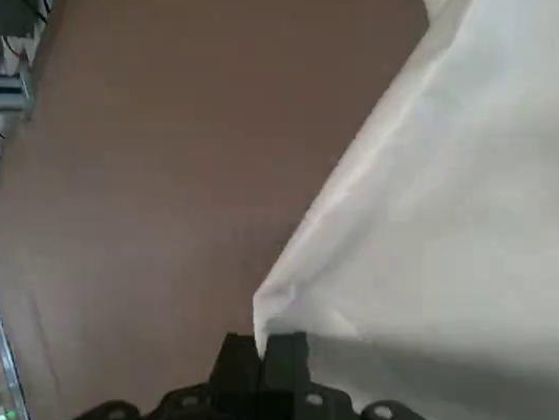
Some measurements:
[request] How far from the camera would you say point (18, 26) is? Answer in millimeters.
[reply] 502 mm
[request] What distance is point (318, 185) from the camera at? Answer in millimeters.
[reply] 197 mm
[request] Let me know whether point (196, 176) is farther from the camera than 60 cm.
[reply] no
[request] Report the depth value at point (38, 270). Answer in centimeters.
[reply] 79.4 cm
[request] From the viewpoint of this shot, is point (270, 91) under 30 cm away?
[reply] yes
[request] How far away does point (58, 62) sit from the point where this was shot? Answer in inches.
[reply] 18.5 in
